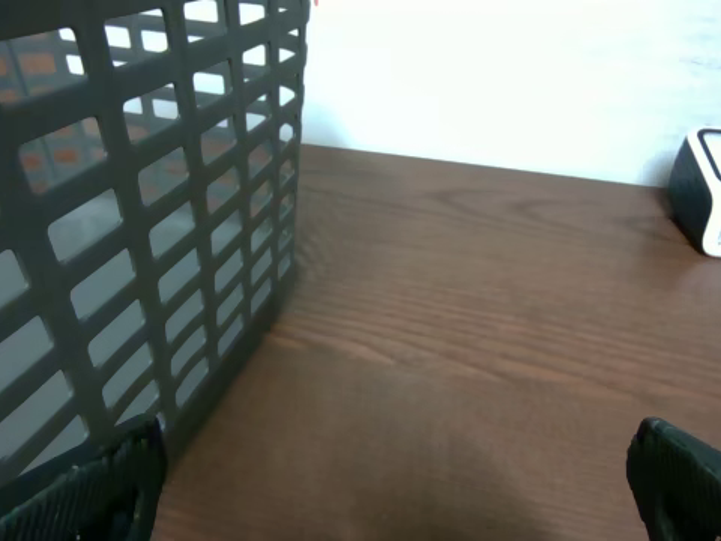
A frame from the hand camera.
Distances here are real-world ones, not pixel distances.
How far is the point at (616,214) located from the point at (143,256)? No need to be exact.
Best guess: 0.48 m.
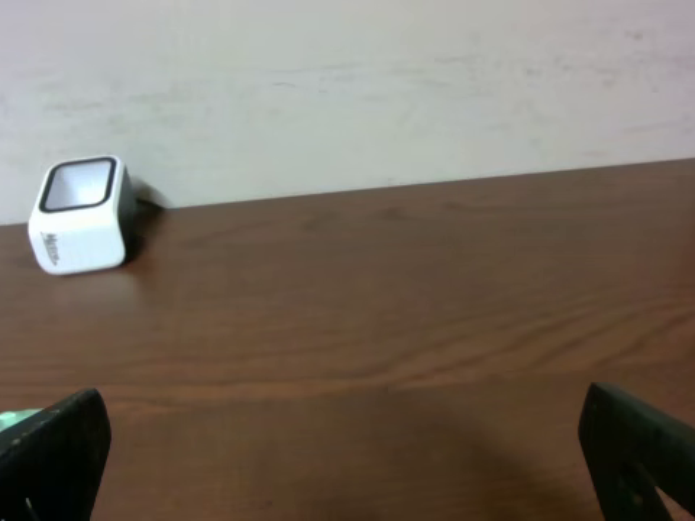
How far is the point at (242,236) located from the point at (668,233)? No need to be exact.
Best guess: 0.43 m.
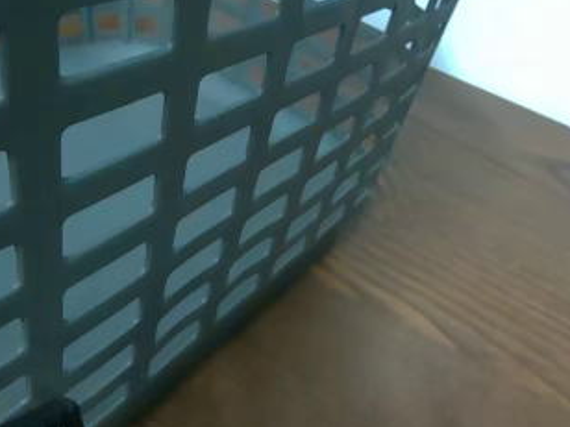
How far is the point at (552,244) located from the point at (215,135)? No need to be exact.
Best guess: 0.32 m.
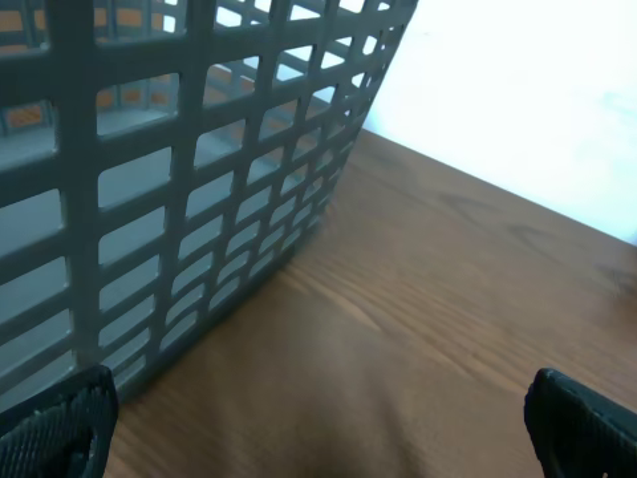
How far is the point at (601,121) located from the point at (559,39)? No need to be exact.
Best guess: 0.11 m.
